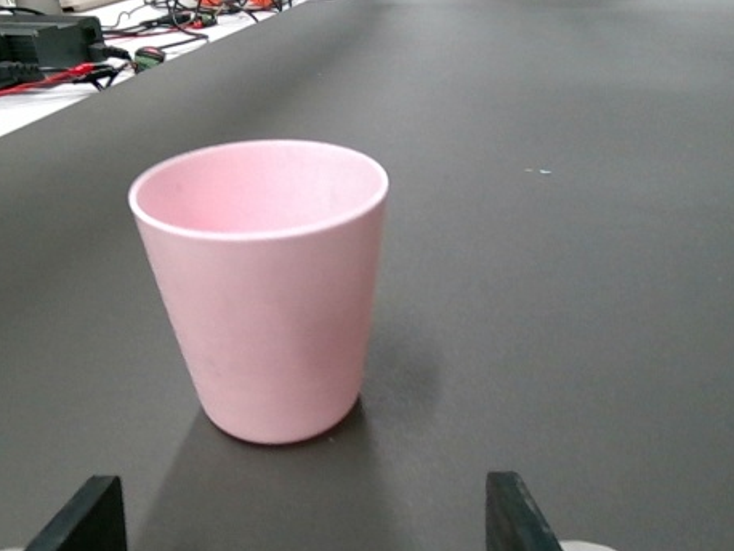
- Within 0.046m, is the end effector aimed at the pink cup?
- No.
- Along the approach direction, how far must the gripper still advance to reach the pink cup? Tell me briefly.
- 0.006m forward.
